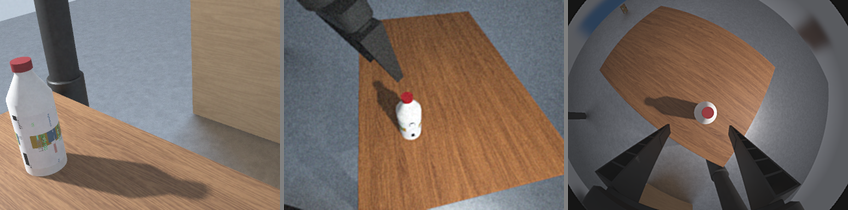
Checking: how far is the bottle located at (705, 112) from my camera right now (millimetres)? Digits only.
242
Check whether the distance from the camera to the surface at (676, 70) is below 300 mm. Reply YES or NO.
NO
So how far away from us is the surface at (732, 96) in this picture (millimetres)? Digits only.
448
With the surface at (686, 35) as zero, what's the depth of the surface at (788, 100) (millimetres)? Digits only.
1088
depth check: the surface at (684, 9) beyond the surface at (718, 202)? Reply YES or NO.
YES
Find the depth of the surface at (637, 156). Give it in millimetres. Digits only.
61
